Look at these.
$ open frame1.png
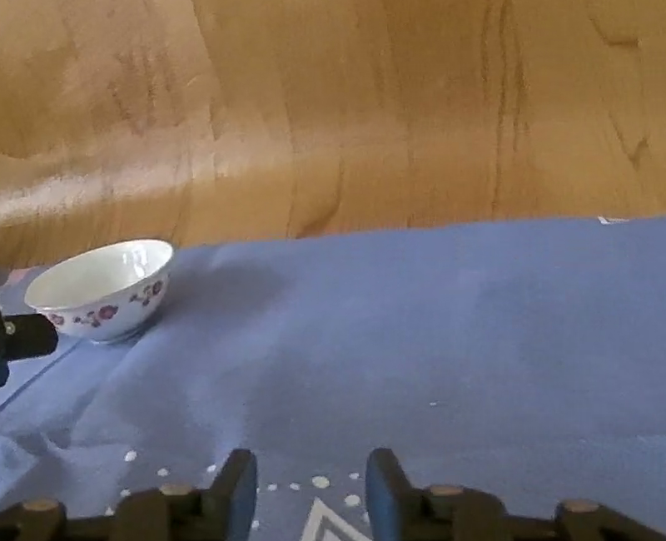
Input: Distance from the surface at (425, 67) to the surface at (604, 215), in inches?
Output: 6.5
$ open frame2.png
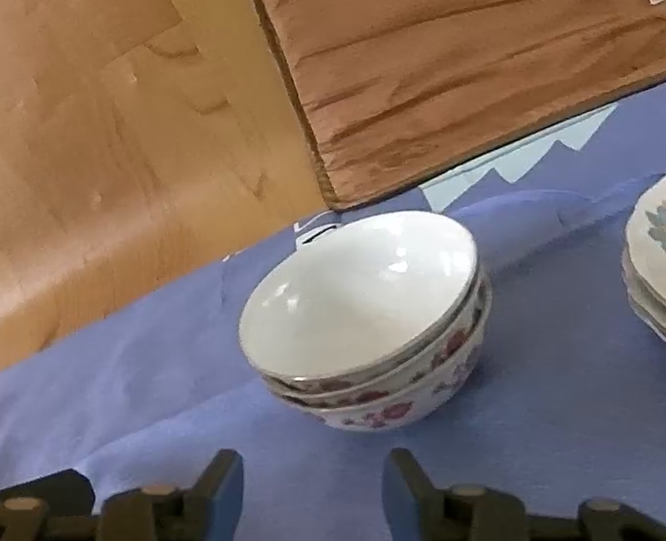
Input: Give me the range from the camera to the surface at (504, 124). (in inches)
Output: 17.5
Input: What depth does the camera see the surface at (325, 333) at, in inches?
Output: 9.6
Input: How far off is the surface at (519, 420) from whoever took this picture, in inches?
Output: 8.1
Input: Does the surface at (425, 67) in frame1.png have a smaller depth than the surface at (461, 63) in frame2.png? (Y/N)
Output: Y
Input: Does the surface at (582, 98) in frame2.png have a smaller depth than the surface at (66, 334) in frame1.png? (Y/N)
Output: N
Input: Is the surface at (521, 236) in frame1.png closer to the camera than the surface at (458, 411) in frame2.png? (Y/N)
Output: N
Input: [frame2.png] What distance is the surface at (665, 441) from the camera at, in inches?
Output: 6.6
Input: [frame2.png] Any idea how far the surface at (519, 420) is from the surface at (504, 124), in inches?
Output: 11.7
